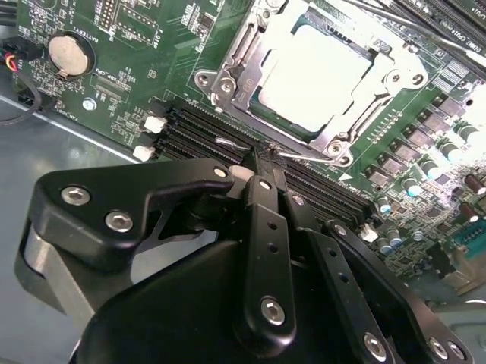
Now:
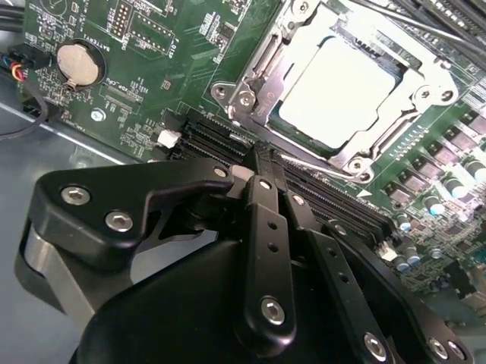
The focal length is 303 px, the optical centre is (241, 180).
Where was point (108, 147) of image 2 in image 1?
[100, 135]
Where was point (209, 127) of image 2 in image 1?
[193, 113]
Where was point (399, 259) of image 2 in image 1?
[382, 242]
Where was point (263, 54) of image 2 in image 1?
[241, 42]
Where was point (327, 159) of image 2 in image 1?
[307, 143]
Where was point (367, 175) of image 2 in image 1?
[346, 159]
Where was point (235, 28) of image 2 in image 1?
[215, 18]
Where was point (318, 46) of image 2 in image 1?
[292, 33]
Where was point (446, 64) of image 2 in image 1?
[414, 48]
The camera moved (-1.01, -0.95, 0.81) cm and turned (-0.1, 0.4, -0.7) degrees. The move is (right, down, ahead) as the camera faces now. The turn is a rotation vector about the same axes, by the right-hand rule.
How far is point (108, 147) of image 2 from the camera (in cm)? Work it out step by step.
In image 1: (100, 135)
Lens distortion: small
Without the rotation = (100, 135) rotated by (0.1, -0.4, 0.7) degrees = (98, 133)
Disparity in y = 133 - 147 = -14 px
Pixels from centre = 133 - 180 = -47 px
Depth = (focal length * move down - pixels from centre * move ahead) / disparity = (303 * (-0.95) - (-47) * 0.81) / (-14) = (-287.85 - (-38.07)) / (-14) = -249.78 / (-14) = 17.8 cm
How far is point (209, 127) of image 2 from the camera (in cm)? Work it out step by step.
In image 1: (193, 113)
Lens distortion: small
Without the rotation = (193, 113) rotated by (0.1, -0.4, 0.7) degrees = (192, 112)
Disparity in x = 192 - 209 = -17 px
Pixels from centre = 192 - 241 = -49 px
Depth = (focal length * move right - pixels from centre * move ahead) / disparity = (303 * (-1.01) - (-49) * 0.81) / (-17) = (-306.03 - (-39.69)) / (-17) = -266.34 / (-17) = 15.7 cm
